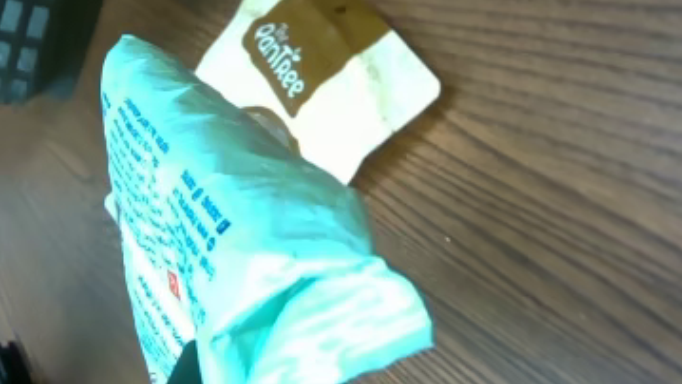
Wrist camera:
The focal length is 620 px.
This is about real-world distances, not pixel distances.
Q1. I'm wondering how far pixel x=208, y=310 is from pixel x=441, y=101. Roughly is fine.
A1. Best guess: 212 millimeters.

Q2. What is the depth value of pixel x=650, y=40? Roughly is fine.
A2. About 219 millimeters from the camera.

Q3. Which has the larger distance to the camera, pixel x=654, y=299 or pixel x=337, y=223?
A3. Looks like pixel x=654, y=299.

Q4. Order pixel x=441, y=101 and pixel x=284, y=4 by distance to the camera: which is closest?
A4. Pixel x=441, y=101 sits closer.

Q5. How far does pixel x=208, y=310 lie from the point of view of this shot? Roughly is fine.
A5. 77 millimeters or so.

